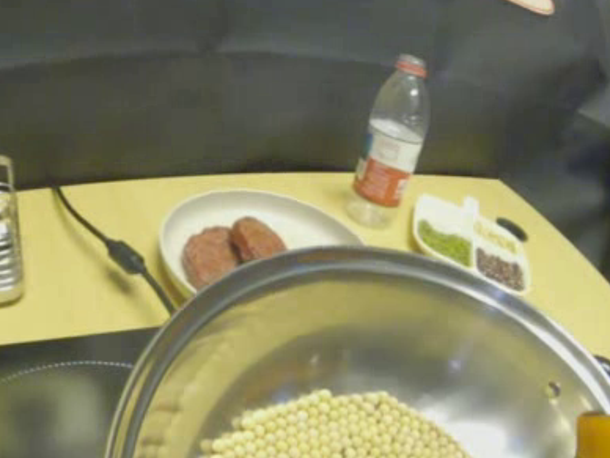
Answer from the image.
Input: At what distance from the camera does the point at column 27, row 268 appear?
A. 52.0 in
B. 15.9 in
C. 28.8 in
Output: B. 15.9 in
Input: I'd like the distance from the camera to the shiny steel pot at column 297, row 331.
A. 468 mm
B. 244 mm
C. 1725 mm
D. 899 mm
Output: B. 244 mm
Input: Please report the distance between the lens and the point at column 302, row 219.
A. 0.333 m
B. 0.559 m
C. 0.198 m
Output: B. 0.559 m
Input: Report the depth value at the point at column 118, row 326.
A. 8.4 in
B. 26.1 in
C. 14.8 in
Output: C. 14.8 in
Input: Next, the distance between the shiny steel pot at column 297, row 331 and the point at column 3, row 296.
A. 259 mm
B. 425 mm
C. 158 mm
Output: A. 259 mm
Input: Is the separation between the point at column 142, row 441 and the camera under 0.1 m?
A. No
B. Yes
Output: A. No
